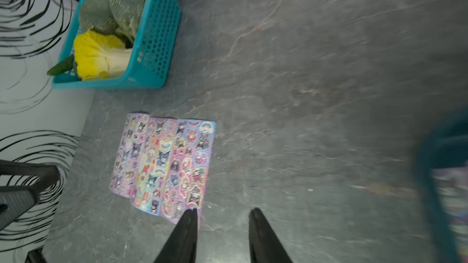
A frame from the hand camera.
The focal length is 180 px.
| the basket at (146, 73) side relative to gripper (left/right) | Left |
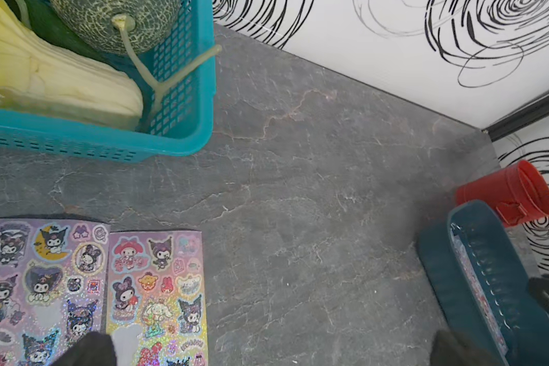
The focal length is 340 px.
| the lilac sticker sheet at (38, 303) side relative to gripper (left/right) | Left |
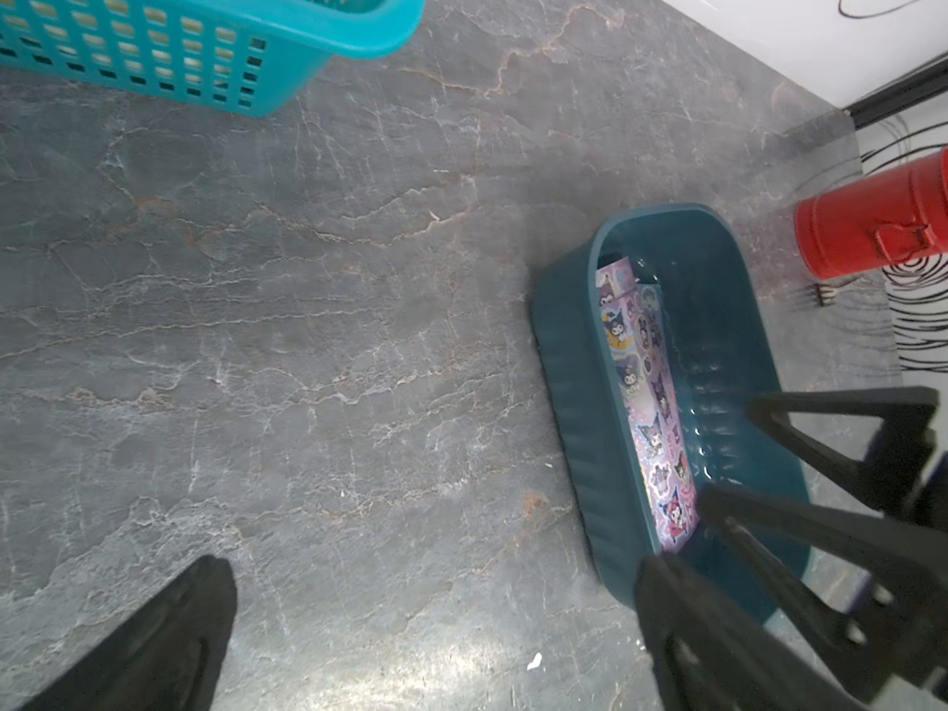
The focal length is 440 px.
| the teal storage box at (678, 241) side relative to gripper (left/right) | Right |
